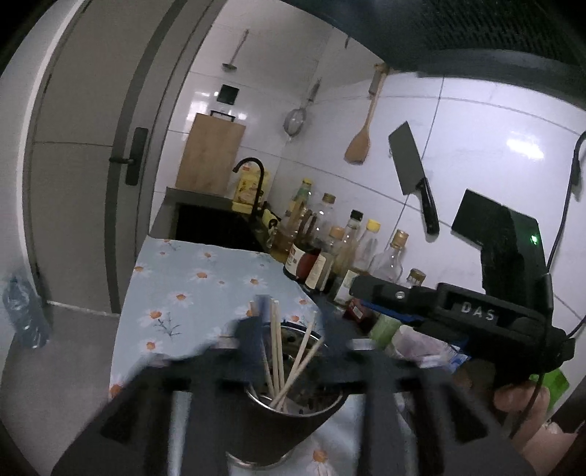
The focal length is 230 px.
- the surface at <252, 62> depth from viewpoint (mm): 806
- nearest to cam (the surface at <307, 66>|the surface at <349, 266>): surface at <349, 266>
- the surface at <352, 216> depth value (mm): 556
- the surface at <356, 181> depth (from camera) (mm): 632
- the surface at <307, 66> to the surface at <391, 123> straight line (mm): 734
